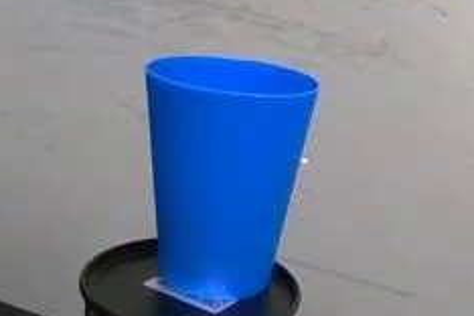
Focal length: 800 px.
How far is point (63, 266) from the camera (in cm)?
80.6
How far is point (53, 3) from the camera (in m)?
0.70
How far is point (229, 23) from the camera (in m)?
0.64
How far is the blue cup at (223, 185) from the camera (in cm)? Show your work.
Real size ≈ 5.1 cm
Opposite edges: (152, 185), (294, 185)
Size in pixels = 294 - 152 = 142 px
Distance from the camera = focal length × real size / size in pixels = 800 × 5.1 / 142 = 28.7 cm
